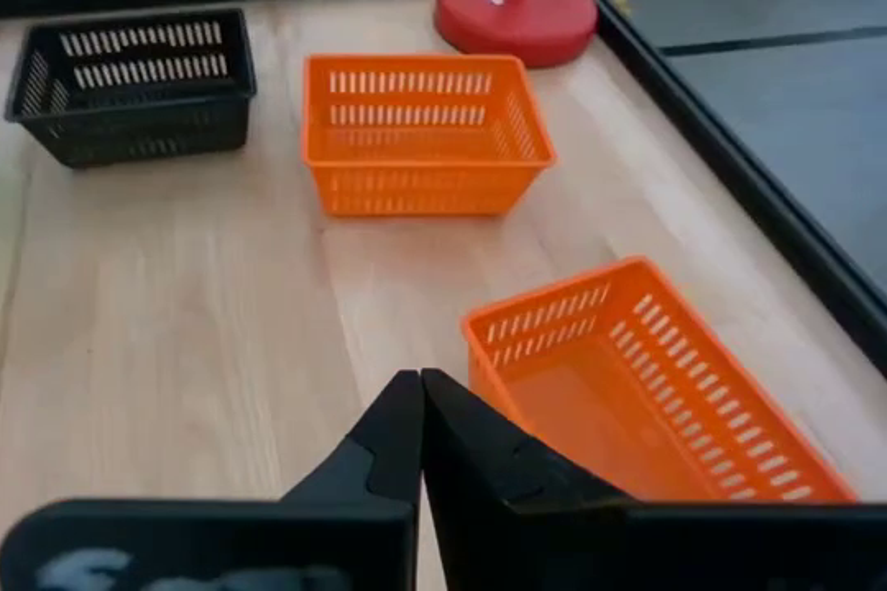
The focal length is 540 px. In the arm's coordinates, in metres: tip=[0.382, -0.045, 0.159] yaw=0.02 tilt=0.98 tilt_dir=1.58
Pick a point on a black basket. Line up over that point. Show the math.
Black basket: at (135, 87)
Spot straight below the gripper: (384, 550)
Gap right in the image ≈ -0.192 m
Gap up in the image ≈ 0.329 m
Image right, in the arm's axes = (cos(yaw), sin(yaw)) = (cos(0.02), sin(0.02)) = (1.000, 0.020)
Image up, in the arm's axes = (-sin(yaw), cos(yaw)) = (-0.020, 1.000)
Move = gap right * image right + gap up * image up = -0.192 * (1.000, 0.020) + 0.329 * (-0.020, 1.000) = (-0.199, 0.325) m
New position = tip + move = (0.382, -0.045) + (-0.199, 0.325) = (0.183, 0.280) m
Length of the move = sqrt((-0.199)^2 + 0.325^2) = 0.381 m
Lined up to begin with (within 0.02 m)? 0.381 >= 0.02, so no
